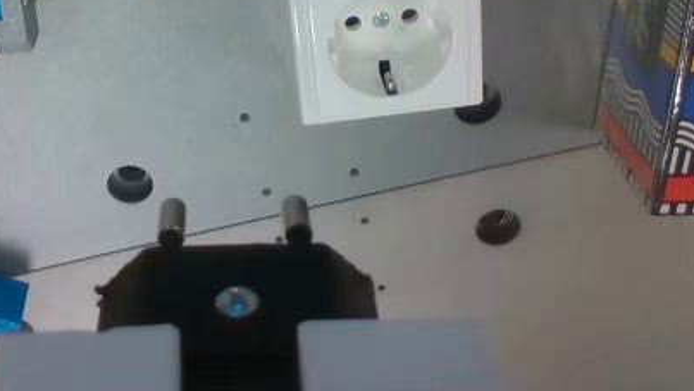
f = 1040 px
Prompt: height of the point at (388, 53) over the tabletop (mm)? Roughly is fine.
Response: It's 35 mm up.

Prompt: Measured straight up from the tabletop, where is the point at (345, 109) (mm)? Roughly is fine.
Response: It's 51 mm up.

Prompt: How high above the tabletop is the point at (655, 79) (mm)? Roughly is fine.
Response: Its height is 46 mm.

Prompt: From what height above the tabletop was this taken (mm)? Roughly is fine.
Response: The camera is at 349 mm.

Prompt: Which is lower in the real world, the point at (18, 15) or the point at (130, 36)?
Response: The point at (130, 36) is lower.

